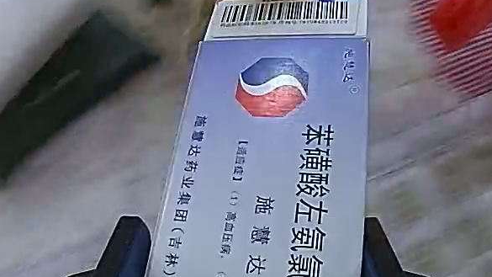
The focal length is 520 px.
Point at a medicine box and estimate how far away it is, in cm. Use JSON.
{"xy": [256, 248], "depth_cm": 10.5}
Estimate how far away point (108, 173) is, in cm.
19.6
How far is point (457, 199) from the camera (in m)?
0.203
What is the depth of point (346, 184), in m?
0.110
